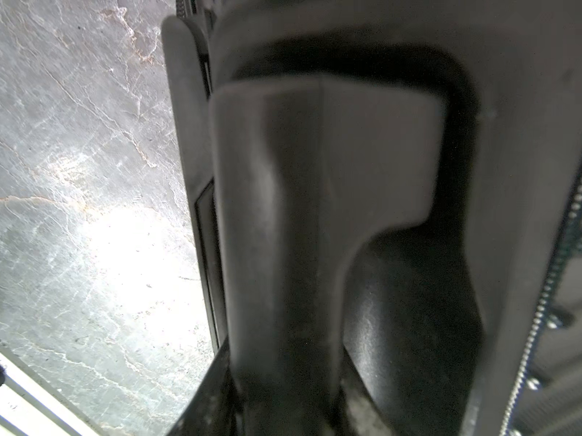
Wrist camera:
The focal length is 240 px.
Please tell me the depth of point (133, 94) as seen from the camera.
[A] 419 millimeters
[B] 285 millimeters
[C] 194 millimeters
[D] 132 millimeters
C

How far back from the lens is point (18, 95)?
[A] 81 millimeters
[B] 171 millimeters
B

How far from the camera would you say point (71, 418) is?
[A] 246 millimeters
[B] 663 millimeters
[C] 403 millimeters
A

